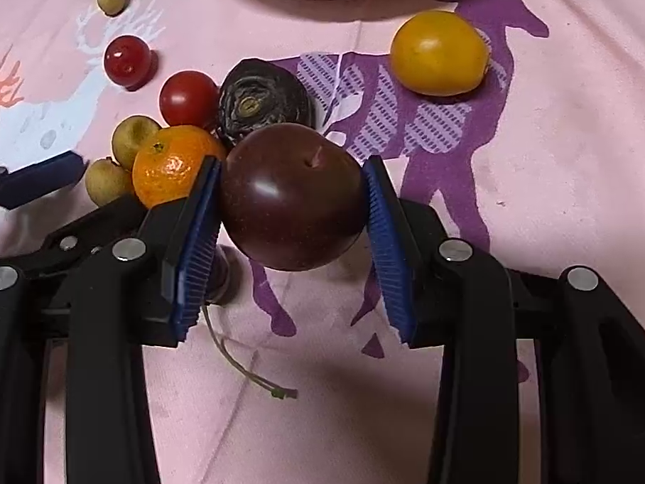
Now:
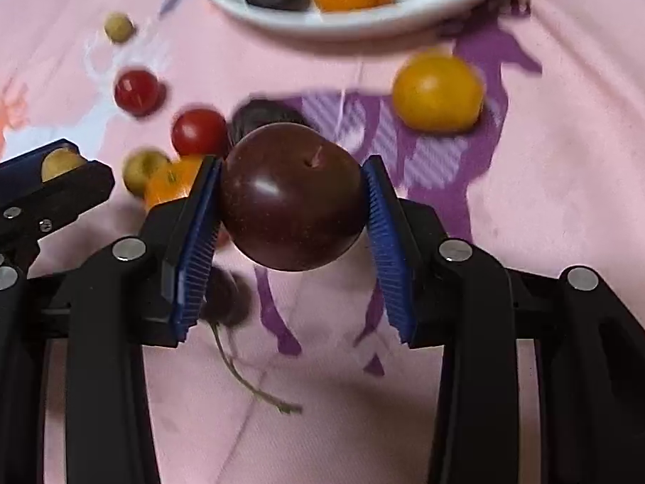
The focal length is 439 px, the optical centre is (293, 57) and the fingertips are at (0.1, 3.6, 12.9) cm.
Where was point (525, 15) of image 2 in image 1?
out of view
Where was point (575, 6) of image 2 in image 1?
out of view
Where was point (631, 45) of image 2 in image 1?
[640, 7]
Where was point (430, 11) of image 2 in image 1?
out of view
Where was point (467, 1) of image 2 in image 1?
out of view
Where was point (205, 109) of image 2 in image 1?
[196, 76]
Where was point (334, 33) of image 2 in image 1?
out of view
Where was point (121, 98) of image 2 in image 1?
[111, 69]
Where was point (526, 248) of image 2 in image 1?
[533, 219]
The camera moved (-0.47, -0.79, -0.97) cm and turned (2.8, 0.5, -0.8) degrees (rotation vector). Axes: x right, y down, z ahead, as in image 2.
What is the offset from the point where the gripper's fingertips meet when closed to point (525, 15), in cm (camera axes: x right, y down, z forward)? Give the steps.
In image 1: out of view, so can't triangulate
Depth ≈ 21.9 cm
Right of the camera ≈ 12.9 cm
Down from the camera ≈ -2.3 cm
From the fingertips = (right, down, depth) - fingertips = (12.9, -2.3, 21.9) - (0.1, 3.6, 12.9) = (12.8, -5.9, 9.0) cm
Between the fingers? no
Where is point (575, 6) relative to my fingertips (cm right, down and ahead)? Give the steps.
In image 1: out of view, so can't triangulate
Depth ≈ 20.6 cm
Right of the camera ≈ 15.7 cm
Down from the camera ≈ -2.8 cm
From the fingertips = (right, down, depth) - fingertips = (15.7, -2.8, 20.6) - (0.1, 3.6, 12.9) = (15.6, -6.4, 7.7) cm
Between the fingers? no
